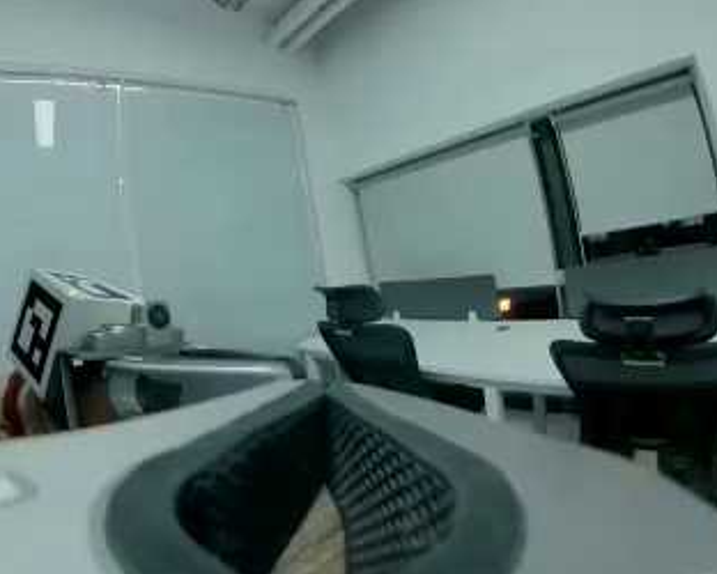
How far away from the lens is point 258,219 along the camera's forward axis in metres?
2.149

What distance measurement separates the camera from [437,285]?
2.158 meters

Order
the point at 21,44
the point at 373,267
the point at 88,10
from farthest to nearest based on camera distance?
the point at 373,267
the point at 88,10
the point at 21,44

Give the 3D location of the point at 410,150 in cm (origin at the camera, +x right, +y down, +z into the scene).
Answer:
(34.8, -87.2, 212.5)

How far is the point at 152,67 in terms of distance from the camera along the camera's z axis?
1602 mm

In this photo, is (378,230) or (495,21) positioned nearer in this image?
(495,21)

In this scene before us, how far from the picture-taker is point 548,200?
1.773 m

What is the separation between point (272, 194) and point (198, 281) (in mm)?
764

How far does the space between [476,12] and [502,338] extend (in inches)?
70.88

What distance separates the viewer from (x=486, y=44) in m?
1.598

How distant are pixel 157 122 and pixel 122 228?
2.150 feet

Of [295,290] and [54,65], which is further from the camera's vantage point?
[295,290]

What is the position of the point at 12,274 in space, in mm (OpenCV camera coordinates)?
(-1622, 30, 1215)

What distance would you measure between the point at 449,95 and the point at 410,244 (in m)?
1.050

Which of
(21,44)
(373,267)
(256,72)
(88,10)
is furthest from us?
(373,267)

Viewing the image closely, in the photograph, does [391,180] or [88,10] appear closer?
[88,10]

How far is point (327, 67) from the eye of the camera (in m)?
2.428

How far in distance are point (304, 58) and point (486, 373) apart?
8.332ft

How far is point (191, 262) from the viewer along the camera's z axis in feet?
6.056

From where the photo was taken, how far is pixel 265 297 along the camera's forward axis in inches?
86.02

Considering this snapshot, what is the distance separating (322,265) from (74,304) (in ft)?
7.676

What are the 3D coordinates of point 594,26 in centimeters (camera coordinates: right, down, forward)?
(119.2, -118.3, 122.4)

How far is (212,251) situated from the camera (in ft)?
6.349
